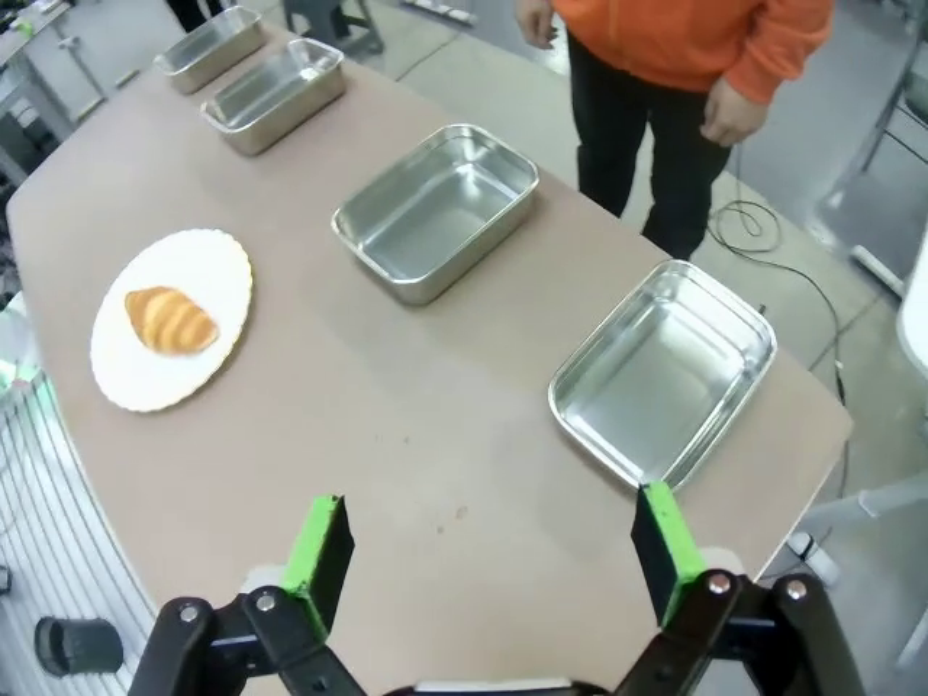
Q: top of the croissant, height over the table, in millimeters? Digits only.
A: 51
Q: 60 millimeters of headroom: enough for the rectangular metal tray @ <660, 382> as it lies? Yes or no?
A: yes
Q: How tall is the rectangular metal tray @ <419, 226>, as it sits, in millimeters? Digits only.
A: 51
